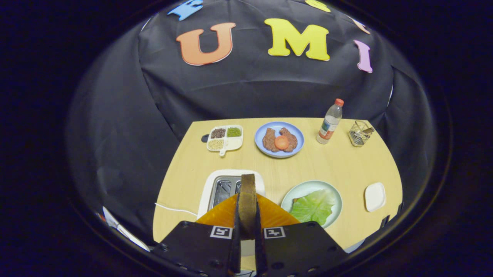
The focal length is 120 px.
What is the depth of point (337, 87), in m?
0.56
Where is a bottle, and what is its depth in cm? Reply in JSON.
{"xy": [329, 122], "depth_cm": 40.0}
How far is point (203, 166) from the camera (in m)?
0.45
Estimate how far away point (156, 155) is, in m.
0.59
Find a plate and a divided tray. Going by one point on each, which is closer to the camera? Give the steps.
Plate: pixel (306, 189), depth: about 34.0 cm
Divided tray: pixel (225, 138), depth: about 52.6 cm
Compare the depths: 34.0 < 52.6
Answer: plate
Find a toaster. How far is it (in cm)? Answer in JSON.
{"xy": [216, 185], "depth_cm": 23.0}
